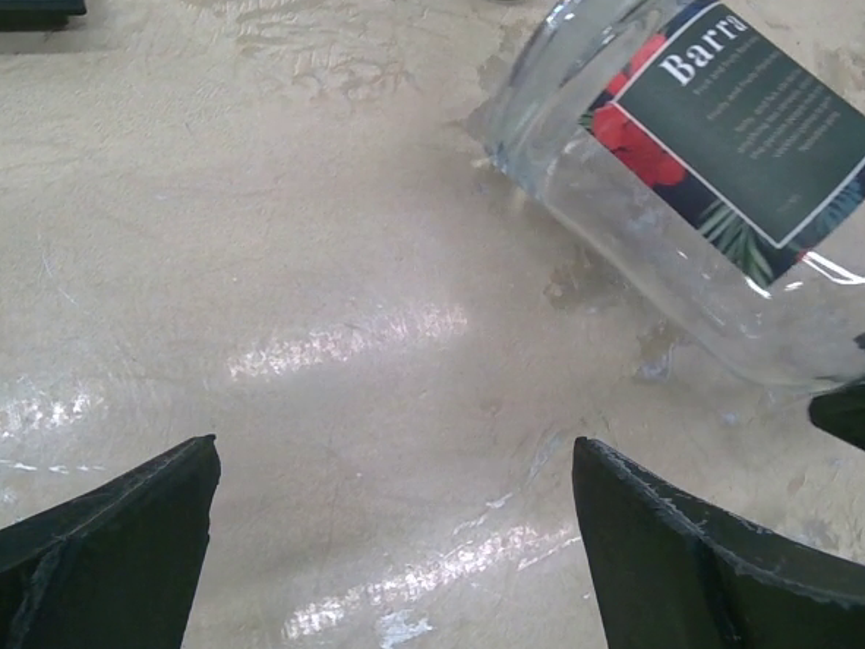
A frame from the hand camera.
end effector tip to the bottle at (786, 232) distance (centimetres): 13.9
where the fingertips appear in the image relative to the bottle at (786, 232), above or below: below
